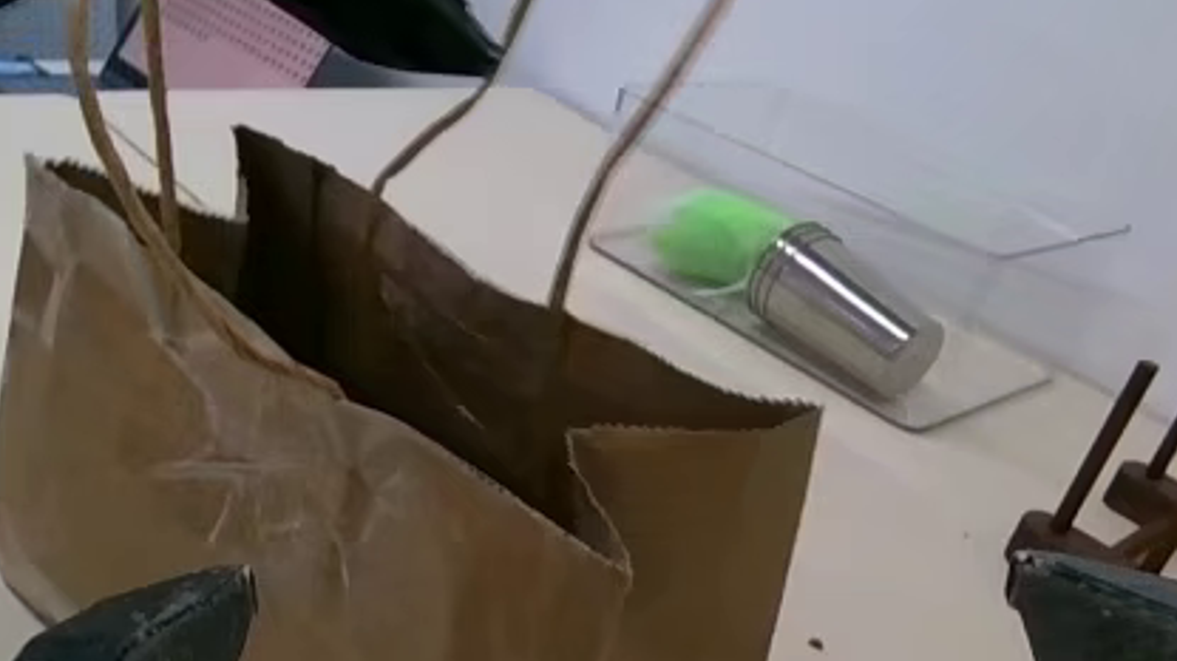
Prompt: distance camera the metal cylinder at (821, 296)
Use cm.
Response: 55.0 centimeters

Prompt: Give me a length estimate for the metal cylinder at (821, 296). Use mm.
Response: 101 millimeters

